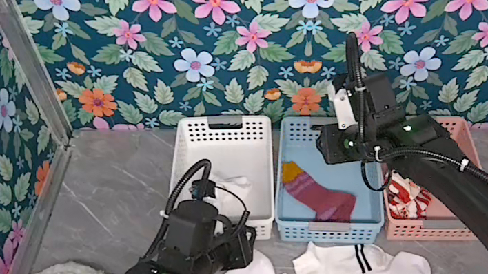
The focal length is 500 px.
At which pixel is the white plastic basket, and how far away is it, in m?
(234, 155), 1.174 m
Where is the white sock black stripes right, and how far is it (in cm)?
(321, 264), 99.9 cm
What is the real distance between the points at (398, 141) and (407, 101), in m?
0.570
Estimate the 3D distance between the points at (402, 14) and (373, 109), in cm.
41.2
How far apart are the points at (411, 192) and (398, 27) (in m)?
0.346
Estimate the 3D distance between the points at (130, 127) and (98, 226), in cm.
29.9
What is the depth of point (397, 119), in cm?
72.3
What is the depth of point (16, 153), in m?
1.083
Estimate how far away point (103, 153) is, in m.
1.190
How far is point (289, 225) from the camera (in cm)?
97.9
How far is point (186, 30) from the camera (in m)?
1.055
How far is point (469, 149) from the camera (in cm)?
109.3
